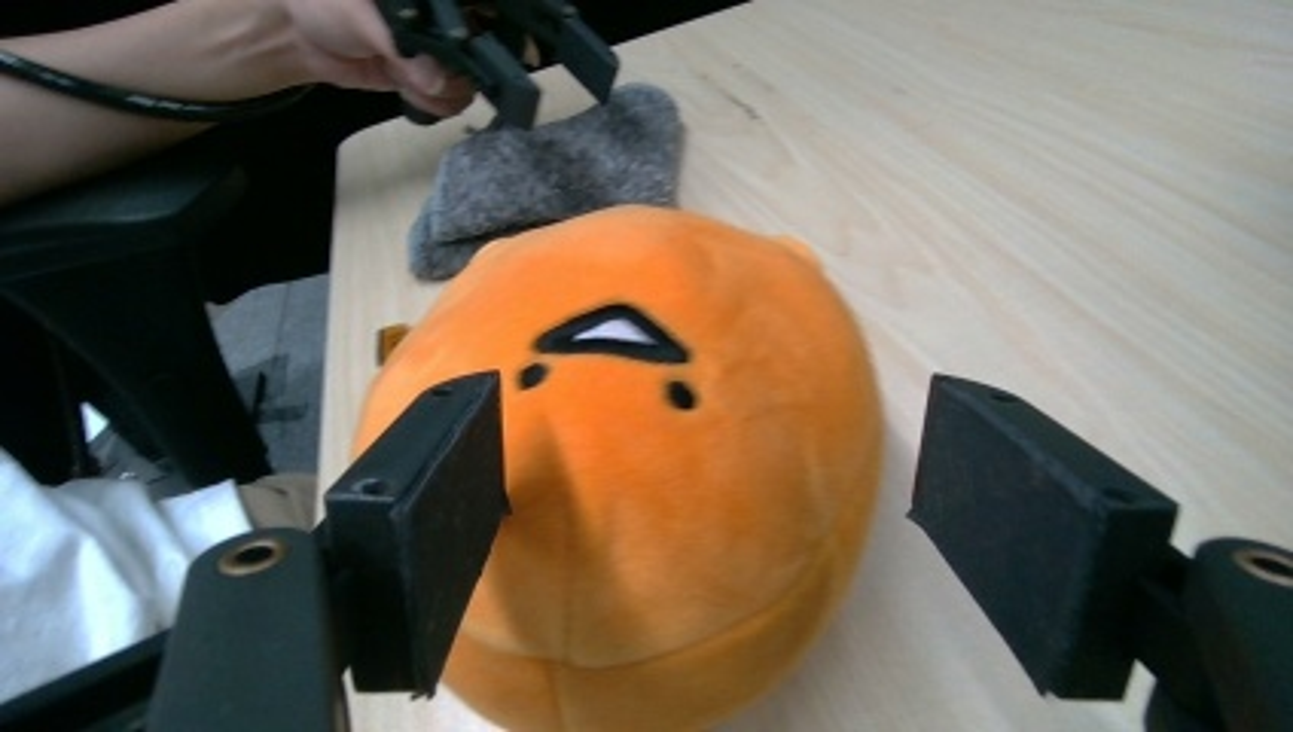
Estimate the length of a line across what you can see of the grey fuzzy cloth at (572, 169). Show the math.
Real size ≈ 15.4 cm
Opposite edges: (415, 220), (682, 135)
Apparent size = √((682 − 415)² + (220 − 135)²) = 280 px
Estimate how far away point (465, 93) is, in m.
0.353
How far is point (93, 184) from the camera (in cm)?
36.8
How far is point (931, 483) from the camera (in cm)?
10.0
